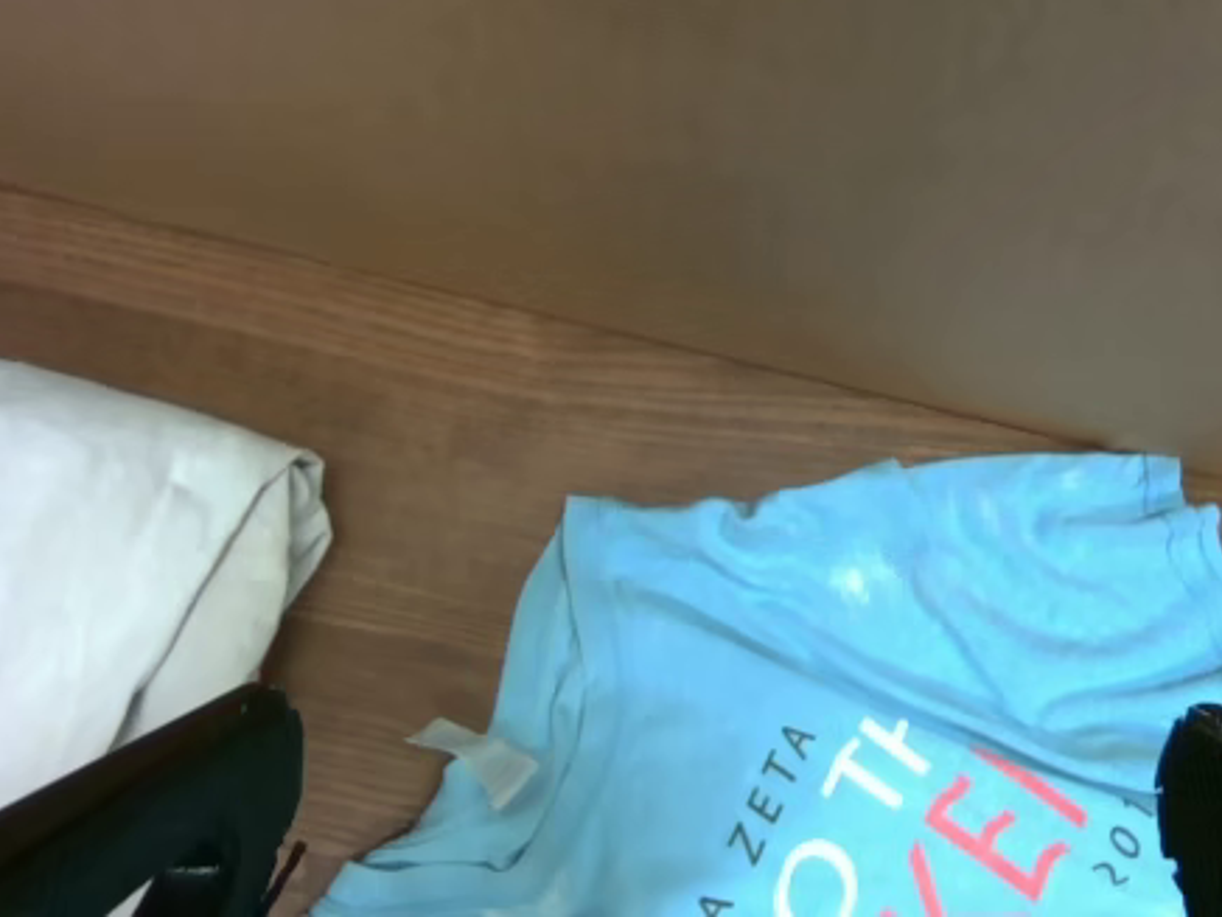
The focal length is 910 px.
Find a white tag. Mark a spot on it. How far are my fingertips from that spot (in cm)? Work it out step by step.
Where the fingertips would meet: at (728, 736), depth ≈ 9.5 cm
White tag: at (500, 764), depth ≈ 37.1 cm
Forward = object depth − fingertip depth = 37.1 − 9.5 = 27.6 cm
Right of the fingertips ≈ -9.6 cm
Down from the fingertips ≈ 10.9 cm
Straight-line distance = √(forward² + right² + down²) = √(27.6² + (-9.6)² + 10.9²) = 31.2 cm
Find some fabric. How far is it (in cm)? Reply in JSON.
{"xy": [856, 677], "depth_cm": 40.8}
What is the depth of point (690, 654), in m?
0.398
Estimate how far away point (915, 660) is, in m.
0.414
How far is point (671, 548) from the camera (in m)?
0.411
